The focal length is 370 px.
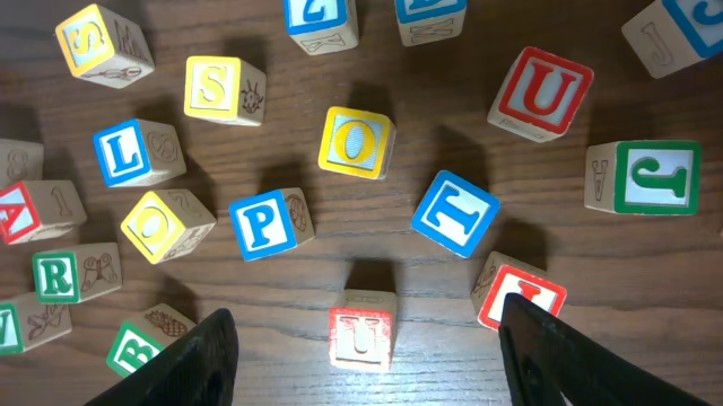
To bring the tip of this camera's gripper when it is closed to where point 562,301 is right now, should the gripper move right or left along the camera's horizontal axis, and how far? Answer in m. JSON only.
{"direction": "right", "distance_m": 0.088}

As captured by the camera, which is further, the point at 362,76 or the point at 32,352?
the point at 32,352

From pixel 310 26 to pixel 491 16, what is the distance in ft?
0.299

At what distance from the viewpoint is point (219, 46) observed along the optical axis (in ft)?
0.695

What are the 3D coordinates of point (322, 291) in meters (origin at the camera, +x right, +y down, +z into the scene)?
(-0.020, 0.051, 0.208)

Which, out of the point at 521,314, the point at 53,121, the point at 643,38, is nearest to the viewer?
the point at 521,314

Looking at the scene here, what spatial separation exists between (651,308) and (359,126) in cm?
16.7

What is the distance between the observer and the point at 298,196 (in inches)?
7.82

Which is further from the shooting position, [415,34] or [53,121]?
[53,121]

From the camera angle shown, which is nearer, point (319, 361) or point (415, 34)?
point (415, 34)

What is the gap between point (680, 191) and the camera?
0.145m

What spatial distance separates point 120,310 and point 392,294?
0.587 feet

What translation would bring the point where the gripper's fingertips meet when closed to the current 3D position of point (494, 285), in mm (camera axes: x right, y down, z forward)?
(60, 3, 66)

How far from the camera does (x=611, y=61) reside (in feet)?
0.570

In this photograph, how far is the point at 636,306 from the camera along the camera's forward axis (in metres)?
0.178

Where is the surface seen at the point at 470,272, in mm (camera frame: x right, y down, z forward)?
(59, 37, 192)

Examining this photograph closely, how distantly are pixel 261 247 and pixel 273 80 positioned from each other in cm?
9.5

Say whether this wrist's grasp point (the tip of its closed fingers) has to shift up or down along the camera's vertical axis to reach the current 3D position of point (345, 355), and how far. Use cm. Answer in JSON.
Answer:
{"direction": "down", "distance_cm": 4.0}

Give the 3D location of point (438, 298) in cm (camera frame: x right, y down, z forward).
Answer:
(4.3, 5.2, 19.6)

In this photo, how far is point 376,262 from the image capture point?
0.202 metres

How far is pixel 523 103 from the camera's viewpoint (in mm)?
154

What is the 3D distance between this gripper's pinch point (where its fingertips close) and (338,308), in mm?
84

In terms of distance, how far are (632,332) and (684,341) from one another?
0.073ft

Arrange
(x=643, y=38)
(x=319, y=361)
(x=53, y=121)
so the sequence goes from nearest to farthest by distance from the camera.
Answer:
(x=643, y=38)
(x=319, y=361)
(x=53, y=121)

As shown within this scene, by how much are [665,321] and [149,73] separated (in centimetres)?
31.1

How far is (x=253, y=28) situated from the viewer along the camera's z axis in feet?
0.680

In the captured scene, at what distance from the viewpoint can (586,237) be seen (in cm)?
18.0
